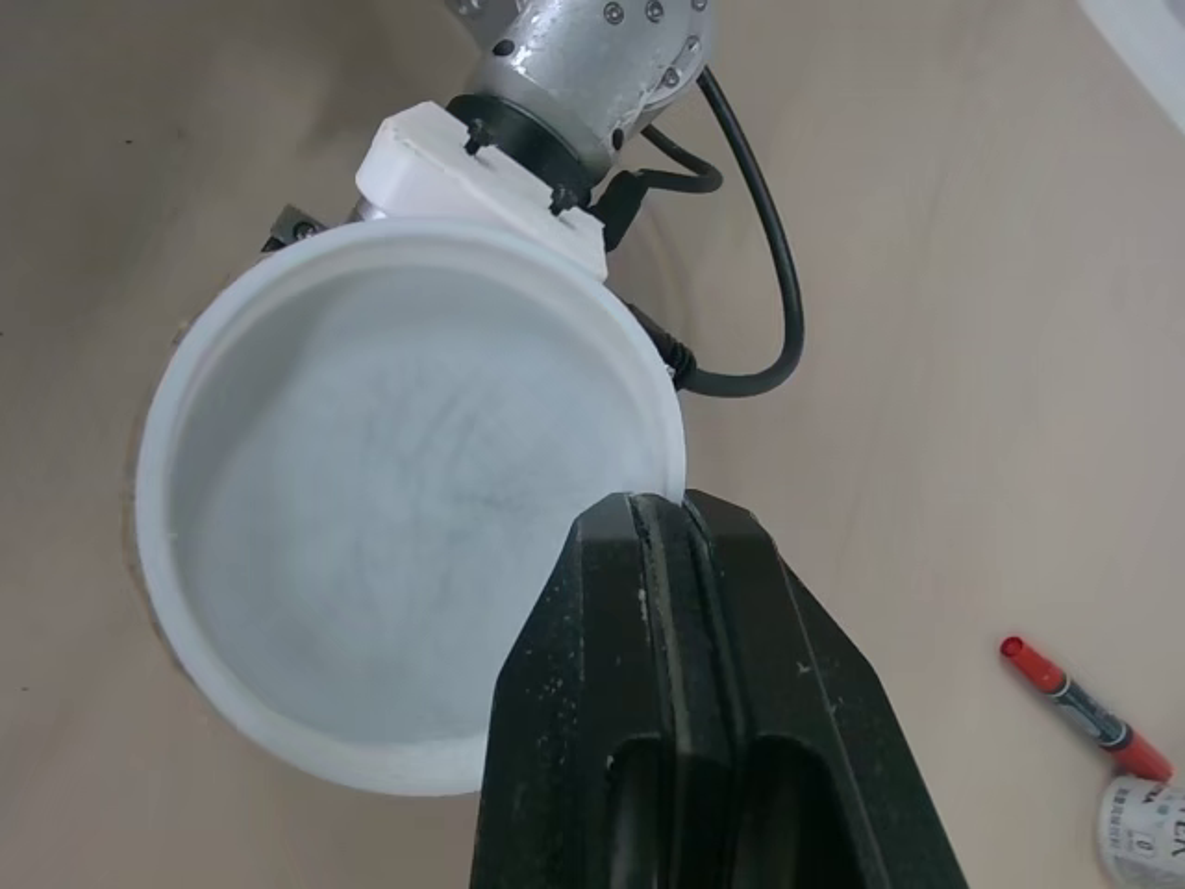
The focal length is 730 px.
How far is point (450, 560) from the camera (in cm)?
11.0
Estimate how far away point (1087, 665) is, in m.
0.392
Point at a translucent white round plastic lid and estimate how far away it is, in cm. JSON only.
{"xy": [389, 421], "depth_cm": 10.7}
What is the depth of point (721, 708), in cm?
6.1
